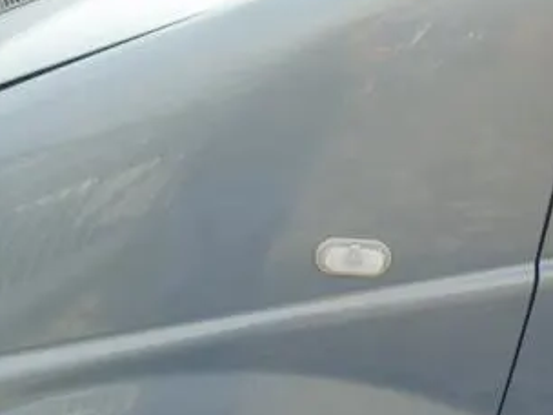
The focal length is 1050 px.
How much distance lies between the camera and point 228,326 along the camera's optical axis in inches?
56.8

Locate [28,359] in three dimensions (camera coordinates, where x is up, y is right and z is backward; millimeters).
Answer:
(-215, -351, -1452)

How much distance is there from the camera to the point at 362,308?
56.9 inches

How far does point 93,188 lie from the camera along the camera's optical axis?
1.44 meters

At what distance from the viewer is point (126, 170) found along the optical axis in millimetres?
1433

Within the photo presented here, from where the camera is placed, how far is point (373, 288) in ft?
4.75

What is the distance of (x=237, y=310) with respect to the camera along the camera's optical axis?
1.45m

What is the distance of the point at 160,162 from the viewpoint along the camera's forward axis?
1.43 metres

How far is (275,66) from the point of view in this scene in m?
1.42

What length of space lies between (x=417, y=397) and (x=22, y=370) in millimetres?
558

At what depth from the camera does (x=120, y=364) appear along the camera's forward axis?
4.75 feet

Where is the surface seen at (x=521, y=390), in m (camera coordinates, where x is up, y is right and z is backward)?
(-0.26, 0.34, -1.49)

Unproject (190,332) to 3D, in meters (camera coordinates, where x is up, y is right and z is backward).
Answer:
(-0.17, -0.12, -1.45)
